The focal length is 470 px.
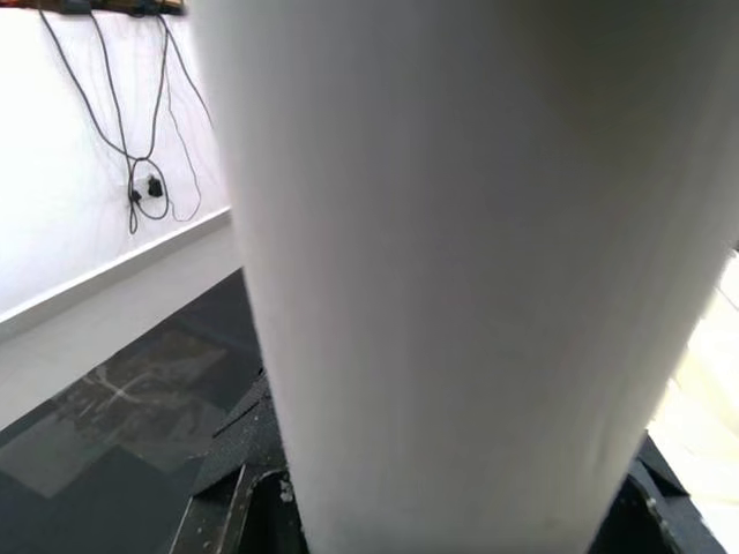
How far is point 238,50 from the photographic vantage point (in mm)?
43

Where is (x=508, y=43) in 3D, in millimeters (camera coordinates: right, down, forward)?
(11, -19, 38)

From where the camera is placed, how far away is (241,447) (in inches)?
2.70

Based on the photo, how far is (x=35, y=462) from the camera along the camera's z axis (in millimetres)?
287

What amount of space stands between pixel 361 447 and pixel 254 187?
3.3 centimetres

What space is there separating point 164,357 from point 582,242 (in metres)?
0.379

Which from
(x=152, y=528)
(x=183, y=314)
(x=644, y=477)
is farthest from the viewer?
(x=183, y=314)

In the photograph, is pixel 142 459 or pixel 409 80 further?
pixel 142 459

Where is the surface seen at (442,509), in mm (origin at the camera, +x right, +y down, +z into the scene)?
(9, 30, 59)

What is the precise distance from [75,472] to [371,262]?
32.4cm

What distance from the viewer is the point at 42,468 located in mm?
284

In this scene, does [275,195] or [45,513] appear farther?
[45,513]

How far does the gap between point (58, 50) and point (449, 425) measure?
4.467 feet

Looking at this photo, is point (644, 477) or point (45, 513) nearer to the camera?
point (644, 477)

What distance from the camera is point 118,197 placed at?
130.5cm

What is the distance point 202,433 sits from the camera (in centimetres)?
31.2

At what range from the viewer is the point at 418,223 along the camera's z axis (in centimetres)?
4.4

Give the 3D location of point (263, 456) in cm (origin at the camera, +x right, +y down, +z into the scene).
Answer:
(-1.6, 2.7, 6.7)

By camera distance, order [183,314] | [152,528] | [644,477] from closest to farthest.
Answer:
[644,477] < [152,528] < [183,314]

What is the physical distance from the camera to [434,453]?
0.055m

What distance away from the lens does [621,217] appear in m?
0.042

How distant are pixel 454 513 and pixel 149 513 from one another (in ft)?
0.893
